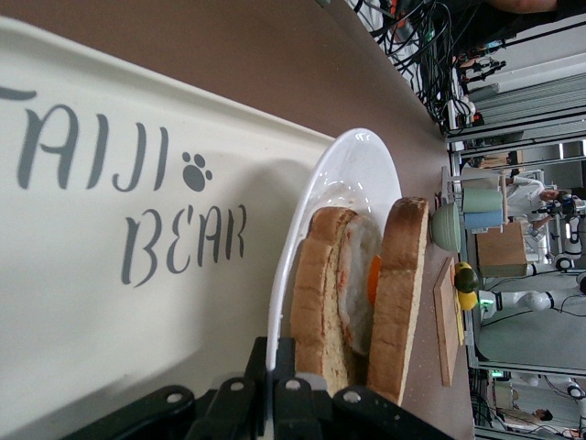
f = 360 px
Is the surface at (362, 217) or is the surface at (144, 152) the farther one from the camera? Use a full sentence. Depth comparison of the surface at (362, 217) and the surface at (144, 152): the farther is the surface at (362, 217).
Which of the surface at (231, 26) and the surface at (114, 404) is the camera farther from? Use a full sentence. Checking the surface at (231, 26) against the surface at (114, 404), the farther from the camera turns out to be the surface at (231, 26).
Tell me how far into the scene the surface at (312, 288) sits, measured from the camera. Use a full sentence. Along the camera's viewing axis, the surface at (312, 288) is 7.1 in out.
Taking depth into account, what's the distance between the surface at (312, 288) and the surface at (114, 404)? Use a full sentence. As the crow flies, the surface at (312, 288) to the surface at (114, 404) is 3.8 in.
